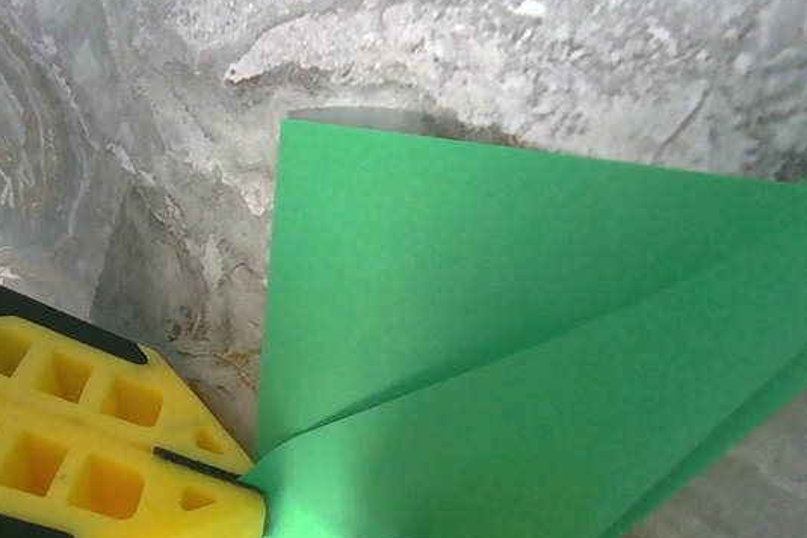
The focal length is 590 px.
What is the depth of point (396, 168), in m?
0.083
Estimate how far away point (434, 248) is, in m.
0.081
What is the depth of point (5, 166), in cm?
15.1
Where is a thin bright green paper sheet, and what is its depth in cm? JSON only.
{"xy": [519, 339], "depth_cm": 7.6}
